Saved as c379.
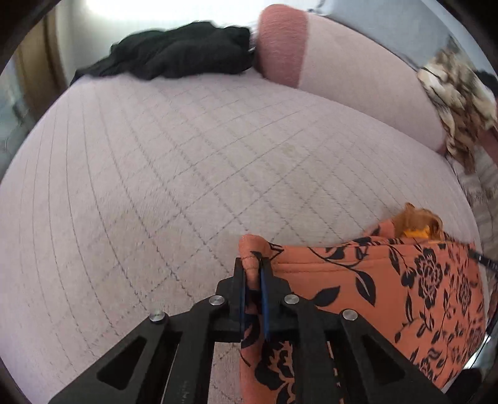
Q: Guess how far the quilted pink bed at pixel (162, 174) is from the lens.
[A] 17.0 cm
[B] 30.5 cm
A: [A] 17.0 cm
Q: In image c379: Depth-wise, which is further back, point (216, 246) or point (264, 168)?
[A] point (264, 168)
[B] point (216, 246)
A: [A] point (264, 168)
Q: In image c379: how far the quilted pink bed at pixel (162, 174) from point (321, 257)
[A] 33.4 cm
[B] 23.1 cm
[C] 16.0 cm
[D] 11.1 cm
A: [C] 16.0 cm
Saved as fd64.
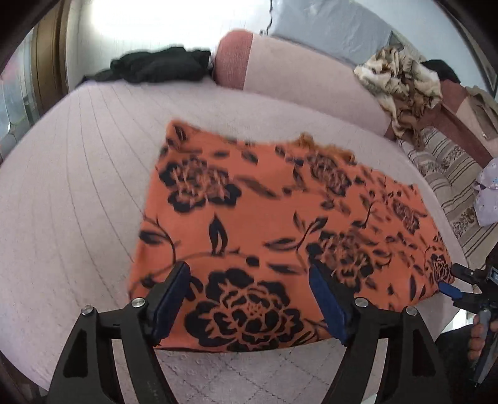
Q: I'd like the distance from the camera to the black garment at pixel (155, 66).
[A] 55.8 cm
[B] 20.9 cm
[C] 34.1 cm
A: [C] 34.1 cm
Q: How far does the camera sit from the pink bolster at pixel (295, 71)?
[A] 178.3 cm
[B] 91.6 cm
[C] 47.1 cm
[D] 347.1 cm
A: [C] 47.1 cm
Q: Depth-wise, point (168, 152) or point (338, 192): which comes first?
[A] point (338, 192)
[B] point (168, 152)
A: [B] point (168, 152)
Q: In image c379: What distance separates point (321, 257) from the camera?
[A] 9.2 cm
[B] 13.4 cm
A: [B] 13.4 cm
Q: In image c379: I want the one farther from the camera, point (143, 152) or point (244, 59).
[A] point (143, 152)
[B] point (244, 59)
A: [B] point (244, 59)
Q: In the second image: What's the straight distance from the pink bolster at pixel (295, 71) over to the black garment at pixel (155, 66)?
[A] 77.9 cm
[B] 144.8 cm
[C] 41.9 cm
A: [C] 41.9 cm
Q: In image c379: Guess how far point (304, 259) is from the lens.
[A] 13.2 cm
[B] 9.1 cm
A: [A] 13.2 cm
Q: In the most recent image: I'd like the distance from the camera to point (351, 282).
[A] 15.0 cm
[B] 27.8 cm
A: [A] 15.0 cm
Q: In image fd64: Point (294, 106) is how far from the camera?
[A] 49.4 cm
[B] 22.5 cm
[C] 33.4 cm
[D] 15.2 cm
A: [A] 49.4 cm
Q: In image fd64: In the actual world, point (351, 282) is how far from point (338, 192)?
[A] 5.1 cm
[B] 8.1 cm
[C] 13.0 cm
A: [C] 13.0 cm
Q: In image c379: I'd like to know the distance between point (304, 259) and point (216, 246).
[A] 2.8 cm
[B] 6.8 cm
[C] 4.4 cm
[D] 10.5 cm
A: [B] 6.8 cm
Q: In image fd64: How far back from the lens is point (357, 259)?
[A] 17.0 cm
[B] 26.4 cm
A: [A] 17.0 cm
